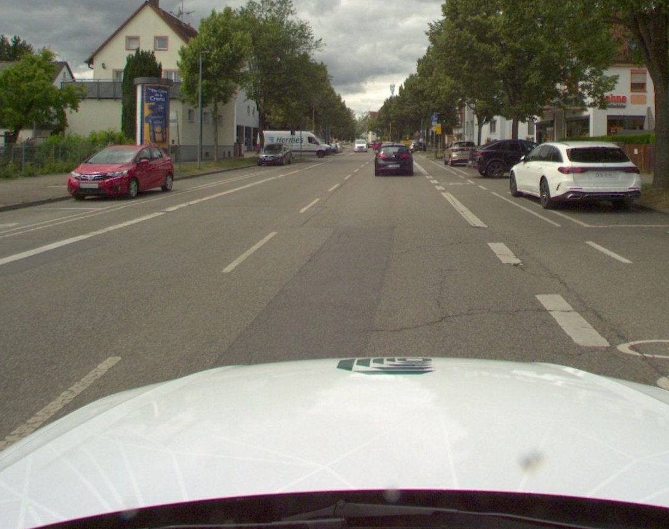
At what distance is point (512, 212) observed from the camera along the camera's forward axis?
11794 millimetres

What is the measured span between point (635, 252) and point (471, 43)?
877 inches

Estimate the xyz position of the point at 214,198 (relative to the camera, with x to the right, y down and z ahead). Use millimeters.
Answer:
(-3189, -1766, 15849)

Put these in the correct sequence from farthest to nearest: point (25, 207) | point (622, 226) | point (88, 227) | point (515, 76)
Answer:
point (515, 76) → point (25, 207) → point (88, 227) → point (622, 226)

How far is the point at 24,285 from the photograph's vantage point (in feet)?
22.3

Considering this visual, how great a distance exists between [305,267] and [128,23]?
39.3 meters

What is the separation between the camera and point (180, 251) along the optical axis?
8745mm

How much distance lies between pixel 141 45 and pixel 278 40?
384 inches

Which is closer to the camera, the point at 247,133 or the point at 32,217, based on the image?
the point at 32,217

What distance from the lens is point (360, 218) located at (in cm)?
1138

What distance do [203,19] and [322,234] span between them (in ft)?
88.9

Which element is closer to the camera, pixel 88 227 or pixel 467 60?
pixel 88 227

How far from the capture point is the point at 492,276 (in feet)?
21.4

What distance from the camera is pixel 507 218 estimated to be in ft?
35.7

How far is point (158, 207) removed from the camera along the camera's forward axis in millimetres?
14239

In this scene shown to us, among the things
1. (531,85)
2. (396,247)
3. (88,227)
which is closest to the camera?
(396,247)

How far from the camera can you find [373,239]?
29.5 feet

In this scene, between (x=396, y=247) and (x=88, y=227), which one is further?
(x=88, y=227)

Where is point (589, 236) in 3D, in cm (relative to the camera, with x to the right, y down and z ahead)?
(396, -42, 882)

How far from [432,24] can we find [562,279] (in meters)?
25.2

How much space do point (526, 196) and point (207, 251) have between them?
945 cm

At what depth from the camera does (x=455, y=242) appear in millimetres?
8860

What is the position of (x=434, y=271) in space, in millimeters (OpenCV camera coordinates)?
(1182, 62, 6866)
